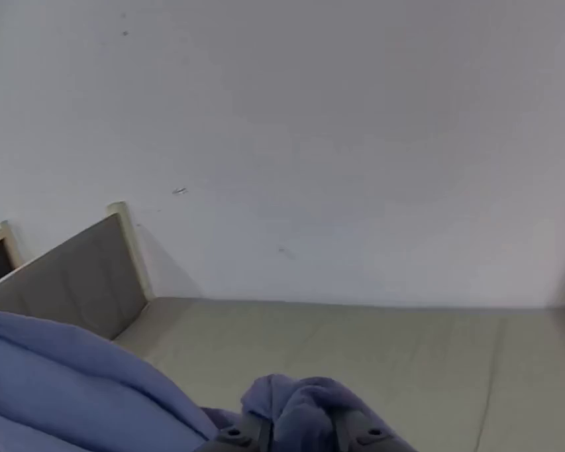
Checking: how far is the point at (73, 46) from my camera right now?
113.0 centimeters
Has the point at (462, 289) got more than 50 centimeters of space between it and the camera?
Yep
distance from the point at (462, 289) to the point at (73, 46)?
152.1 centimeters
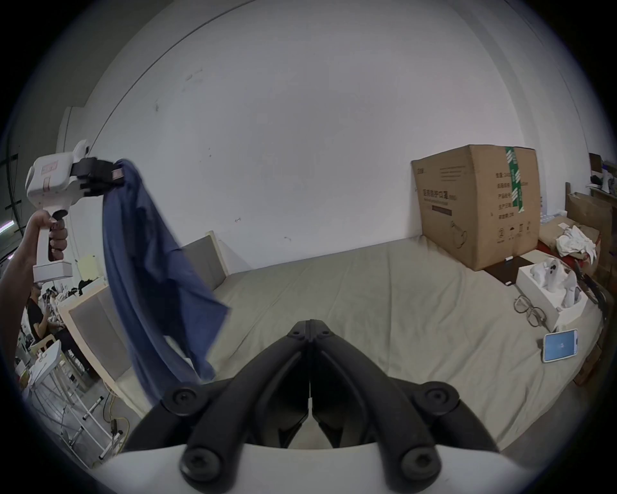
Checking: how far is the point at (263, 152) from my camera right now?
109.7 centimeters
Has the point at (401, 353) got more than 17 centimeters of space between it and the camera?
Yep
distance from the point at (176, 217) to the point at (325, 296)?
146.7 centimeters
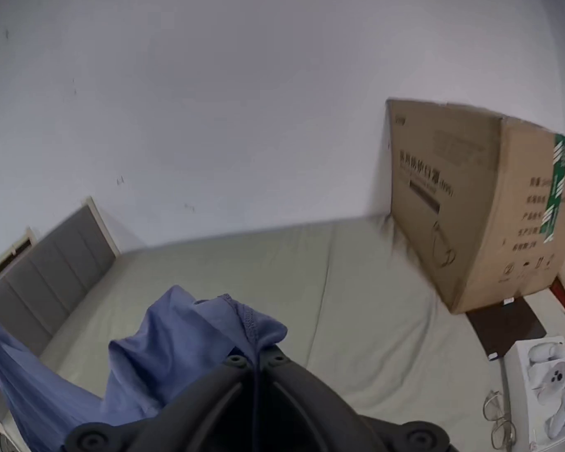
Checking: how far is the point at (438, 251) from my camera right now?
60.4 centimeters
Has the point at (450, 163) got more than 35 centimeters of space between it and the camera?
Yep
distance from the point at (373, 346) to the point at (332, 173)?
69.4 centimeters
